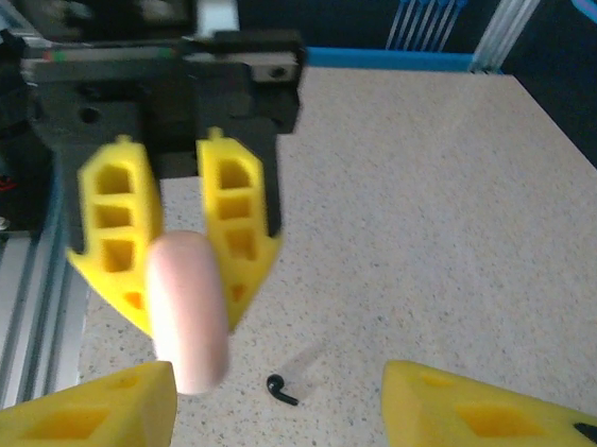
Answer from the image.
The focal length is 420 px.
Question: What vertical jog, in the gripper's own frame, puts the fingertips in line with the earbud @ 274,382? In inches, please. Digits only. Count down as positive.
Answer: 8.0

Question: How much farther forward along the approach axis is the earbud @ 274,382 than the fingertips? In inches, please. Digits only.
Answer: 7.5

